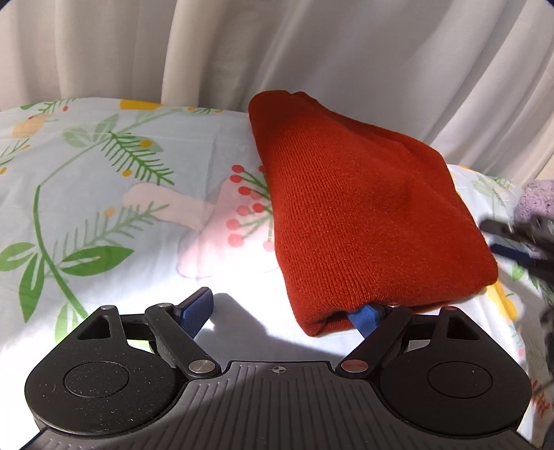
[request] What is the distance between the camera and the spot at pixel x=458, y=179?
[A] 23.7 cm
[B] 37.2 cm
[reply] B
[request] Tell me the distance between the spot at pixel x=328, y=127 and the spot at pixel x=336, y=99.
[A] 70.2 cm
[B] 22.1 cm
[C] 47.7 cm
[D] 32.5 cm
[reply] B
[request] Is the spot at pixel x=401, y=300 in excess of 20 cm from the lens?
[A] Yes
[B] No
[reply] B
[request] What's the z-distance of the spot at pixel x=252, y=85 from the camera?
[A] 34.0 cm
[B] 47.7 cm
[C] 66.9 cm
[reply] A
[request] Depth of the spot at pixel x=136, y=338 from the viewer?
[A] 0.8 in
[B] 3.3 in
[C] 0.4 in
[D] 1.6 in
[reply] B
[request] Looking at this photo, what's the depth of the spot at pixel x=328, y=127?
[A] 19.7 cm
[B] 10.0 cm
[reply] A
